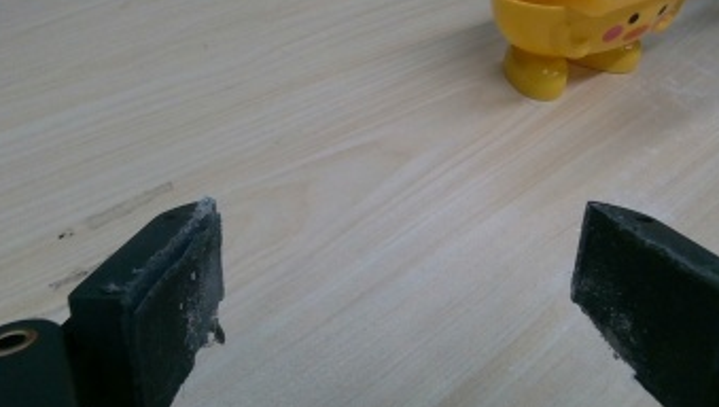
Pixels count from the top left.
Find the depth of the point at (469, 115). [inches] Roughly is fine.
about 10 inches

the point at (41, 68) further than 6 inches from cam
yes

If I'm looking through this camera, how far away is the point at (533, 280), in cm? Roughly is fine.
about 19 centimeters

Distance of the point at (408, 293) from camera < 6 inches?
no

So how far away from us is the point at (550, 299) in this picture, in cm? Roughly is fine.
about 18 centimeters

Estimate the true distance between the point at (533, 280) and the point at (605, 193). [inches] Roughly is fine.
about 3 inches

